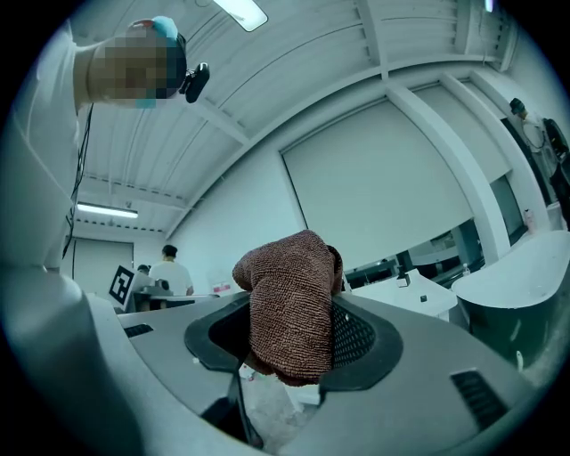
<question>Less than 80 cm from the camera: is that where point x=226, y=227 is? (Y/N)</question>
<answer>N.</answer>
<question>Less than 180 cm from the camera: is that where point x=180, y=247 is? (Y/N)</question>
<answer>N.</answer>
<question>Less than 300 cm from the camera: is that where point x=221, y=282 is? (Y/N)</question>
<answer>Y.</answer>
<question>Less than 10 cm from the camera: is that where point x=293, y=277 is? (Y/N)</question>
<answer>Y.</answer>
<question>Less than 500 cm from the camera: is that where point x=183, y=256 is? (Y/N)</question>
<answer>Y.</answer>
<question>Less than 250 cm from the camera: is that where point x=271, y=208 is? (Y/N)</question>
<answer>Y.</answer>
